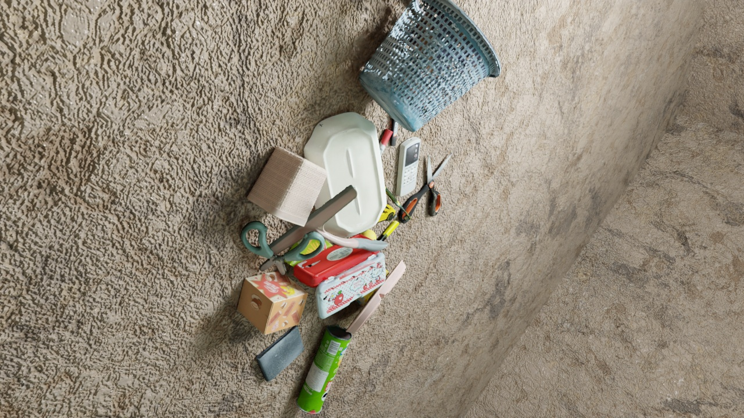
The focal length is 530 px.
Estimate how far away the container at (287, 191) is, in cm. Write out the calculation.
Edges: (302, 157), (273, 215)
Physical span across the line of sight ≈ 11.6 cm
Span in pixels = √((302 - 273)² + (215 - 157)²) = 65 px
Depth = focal length × physical span / span in pixels = 530 × 11.6 / 65 = 94.6 cm
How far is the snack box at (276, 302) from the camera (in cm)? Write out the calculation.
Edges: (237, 302), (305, 302)
Physical span across the line of sight ≈ 13.6 cm
Span in pixels = 305 - 237 = 68 px
Depth = focal length × physical span / span in pixels = 530 × 13.6 / 68 = 106.0 cm
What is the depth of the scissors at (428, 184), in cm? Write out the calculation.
Edges: (451, 154), (399, 221)
Physical span across the line of sight ≈ 22.4 cm
Span in pixels = √((451 - 399)² + (221 - 154)²) = 85 px
Depth = focal length × physical span / span in pixels = 530 × 22.4 / 85 = 139.7 cm
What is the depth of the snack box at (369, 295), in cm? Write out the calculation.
Edges: (358, 304), (390, 273)
Physical span across the line of sight ≈ 11.0 cm
Span in pixels = √((390 - 358)² + (304 - 273)²) = 45 px
Depth = focal length × physical span / span in pixels = 530 × 11.0 / 45 = 129.6 cm
